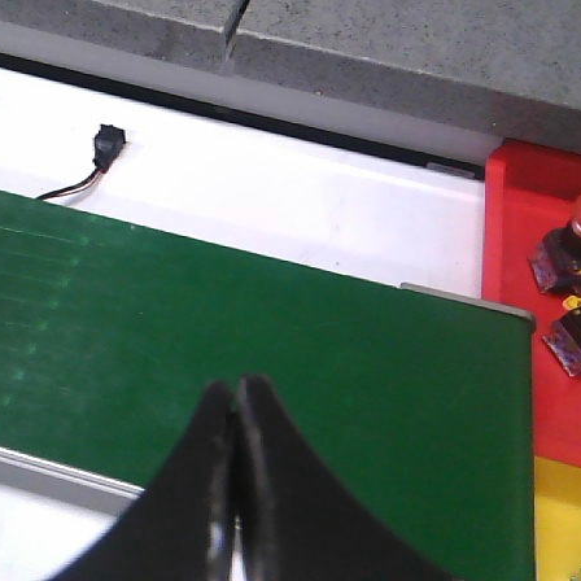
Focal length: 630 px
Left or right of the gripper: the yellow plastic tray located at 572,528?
right

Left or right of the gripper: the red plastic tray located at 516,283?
right

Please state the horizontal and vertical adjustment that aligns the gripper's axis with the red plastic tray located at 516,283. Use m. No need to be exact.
right: 0.20 m, down: 0.11 m

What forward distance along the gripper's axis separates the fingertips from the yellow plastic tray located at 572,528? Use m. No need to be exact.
~0.18 m

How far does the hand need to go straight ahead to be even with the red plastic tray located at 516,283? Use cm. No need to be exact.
~32 cm

